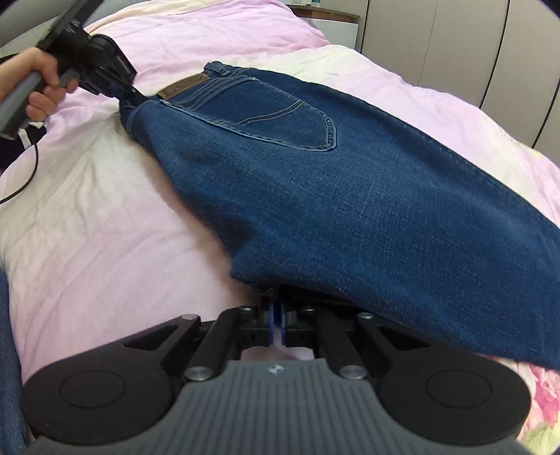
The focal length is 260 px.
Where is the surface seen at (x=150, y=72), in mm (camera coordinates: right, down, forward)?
(-212, -267, 327)

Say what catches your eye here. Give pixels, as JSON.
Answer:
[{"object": "jeans", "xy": [350, 182]}]

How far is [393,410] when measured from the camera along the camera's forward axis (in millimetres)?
42

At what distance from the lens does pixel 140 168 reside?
0.211m

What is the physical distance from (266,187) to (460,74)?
163.6 cm

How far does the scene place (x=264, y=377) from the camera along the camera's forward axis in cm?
5.5

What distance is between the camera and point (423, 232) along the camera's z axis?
0.135 m

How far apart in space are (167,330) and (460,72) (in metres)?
1.724

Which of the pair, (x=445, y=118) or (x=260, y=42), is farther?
(x=260, y=42)

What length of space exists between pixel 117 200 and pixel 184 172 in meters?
0.067

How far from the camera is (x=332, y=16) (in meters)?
1.003

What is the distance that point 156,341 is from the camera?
0.237ft

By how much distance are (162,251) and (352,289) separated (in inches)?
4.87

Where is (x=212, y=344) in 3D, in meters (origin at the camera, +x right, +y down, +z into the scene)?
(-0.019, 0.031, 0.069)

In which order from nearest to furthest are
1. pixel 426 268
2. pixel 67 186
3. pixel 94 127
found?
pixel 426 268
pixel 67 186
pixel 94 127

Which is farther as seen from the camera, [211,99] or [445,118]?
[445,118]

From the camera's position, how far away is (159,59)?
35.0 centimetres

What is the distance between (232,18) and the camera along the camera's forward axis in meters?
0.498
